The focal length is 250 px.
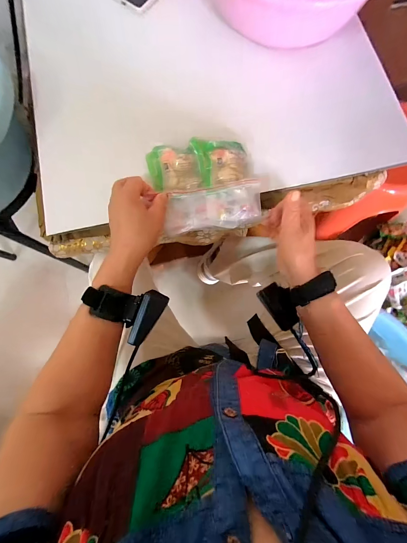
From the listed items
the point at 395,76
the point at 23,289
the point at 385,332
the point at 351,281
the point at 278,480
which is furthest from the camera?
the point at 395,76

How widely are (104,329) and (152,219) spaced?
0.148 m

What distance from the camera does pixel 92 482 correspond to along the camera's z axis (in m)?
0.192

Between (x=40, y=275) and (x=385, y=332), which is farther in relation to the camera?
(x=40, y=275)

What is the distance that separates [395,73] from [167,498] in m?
1.661

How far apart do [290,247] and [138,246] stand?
0.638 ft

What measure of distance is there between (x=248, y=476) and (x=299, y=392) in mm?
172

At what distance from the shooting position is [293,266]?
329 mm

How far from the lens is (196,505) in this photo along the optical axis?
0.176 m

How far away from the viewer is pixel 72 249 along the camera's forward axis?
40.0 cm

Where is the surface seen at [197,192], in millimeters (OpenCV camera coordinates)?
(-8, -114, 359)

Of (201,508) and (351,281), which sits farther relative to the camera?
(351,281)

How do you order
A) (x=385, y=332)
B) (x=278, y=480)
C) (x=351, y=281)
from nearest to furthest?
(x=278, y=480) < (x=351, y=281) < (x=385, y=332)

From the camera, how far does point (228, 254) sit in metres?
0.655

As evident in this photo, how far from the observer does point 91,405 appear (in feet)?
0.916

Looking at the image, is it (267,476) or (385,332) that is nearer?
(267,476)

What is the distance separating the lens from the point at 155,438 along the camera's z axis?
21.2cm

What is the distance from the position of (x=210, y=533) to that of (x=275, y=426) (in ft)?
0.295

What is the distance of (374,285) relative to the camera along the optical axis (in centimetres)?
41.2

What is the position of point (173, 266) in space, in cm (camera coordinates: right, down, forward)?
(-10.4, -1.6, 86.4)

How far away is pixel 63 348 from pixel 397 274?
0.840 meters

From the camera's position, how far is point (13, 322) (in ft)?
2.877

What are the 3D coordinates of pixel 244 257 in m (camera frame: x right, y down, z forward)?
(0.104, -0.037, 0.638)
